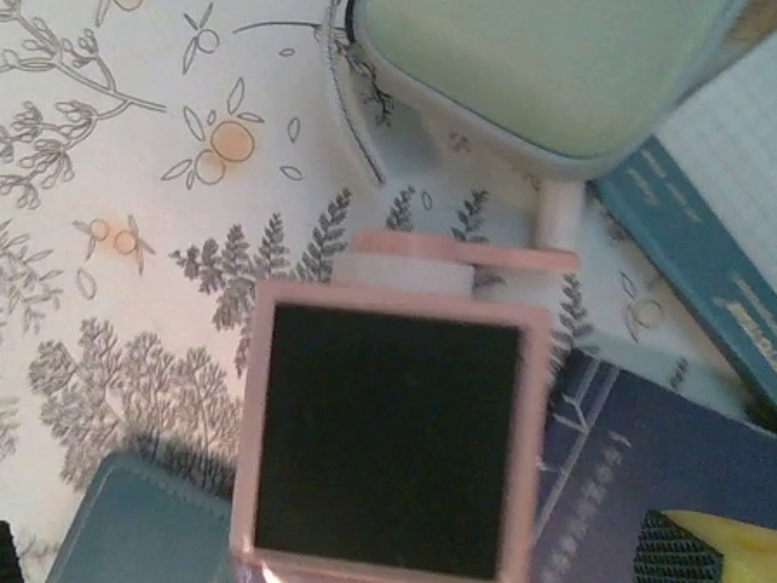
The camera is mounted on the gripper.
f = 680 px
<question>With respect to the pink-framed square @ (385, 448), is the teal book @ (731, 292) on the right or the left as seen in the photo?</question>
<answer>right</answer>
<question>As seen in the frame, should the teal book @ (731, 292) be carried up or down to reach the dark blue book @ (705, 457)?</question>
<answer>down</answer>
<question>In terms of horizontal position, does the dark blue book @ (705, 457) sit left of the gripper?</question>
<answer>no</answer>
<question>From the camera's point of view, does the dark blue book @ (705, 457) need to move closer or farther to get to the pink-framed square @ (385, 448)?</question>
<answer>closer</answer>
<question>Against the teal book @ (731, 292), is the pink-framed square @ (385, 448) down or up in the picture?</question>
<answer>down</answer>
